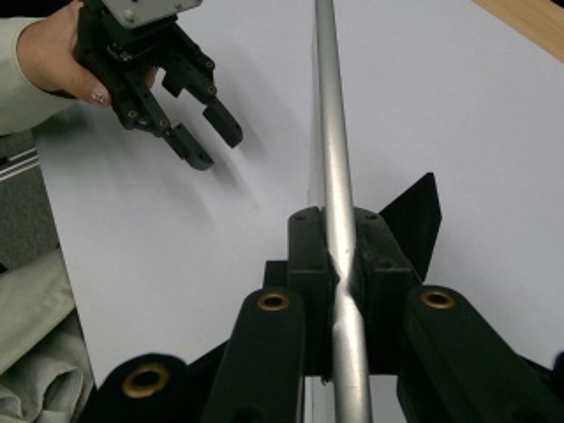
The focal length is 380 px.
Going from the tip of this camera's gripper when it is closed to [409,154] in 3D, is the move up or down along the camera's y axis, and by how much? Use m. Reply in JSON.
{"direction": "up", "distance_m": 0.058}

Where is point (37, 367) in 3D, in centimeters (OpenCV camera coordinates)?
(-20.6, 13.2, 33.2)

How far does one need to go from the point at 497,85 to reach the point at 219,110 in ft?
0.897

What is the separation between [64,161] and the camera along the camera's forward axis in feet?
1.277

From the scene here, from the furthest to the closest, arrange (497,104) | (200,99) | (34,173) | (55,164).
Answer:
(34,173)
(55,164)
(497,104)
(200,99)

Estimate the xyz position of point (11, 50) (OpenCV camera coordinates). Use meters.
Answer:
(-0.212, -0.127, 0.309)

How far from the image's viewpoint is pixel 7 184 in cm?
129.3

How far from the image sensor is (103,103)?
30.0 centimetres

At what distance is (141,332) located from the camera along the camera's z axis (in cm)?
29.6

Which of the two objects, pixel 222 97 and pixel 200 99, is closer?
pixel 200 99

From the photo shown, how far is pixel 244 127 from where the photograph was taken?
382 mm

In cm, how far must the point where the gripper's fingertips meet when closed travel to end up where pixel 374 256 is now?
3.2

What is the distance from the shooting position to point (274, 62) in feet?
1.382

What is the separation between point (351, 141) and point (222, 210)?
134 mm

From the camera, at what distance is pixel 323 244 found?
9.0cm

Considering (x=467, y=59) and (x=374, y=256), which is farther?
(x=467, y=59)

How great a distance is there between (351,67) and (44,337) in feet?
1.298

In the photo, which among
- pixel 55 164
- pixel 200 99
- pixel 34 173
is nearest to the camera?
pixel 200 99

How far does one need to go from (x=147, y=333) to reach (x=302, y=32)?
355 millimetres

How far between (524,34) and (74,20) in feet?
1.478

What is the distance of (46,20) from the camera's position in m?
0.310

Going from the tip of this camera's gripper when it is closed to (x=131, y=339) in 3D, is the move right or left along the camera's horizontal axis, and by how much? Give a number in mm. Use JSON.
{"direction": "left", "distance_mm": 128}

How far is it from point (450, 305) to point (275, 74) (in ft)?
1.252

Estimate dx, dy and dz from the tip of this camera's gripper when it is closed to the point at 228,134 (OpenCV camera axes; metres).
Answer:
(-0.059, -0.071, 0.213)

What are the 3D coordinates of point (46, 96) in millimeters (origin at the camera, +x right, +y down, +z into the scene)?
(-199, -98, 332)

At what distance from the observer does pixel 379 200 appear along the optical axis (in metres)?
0.324
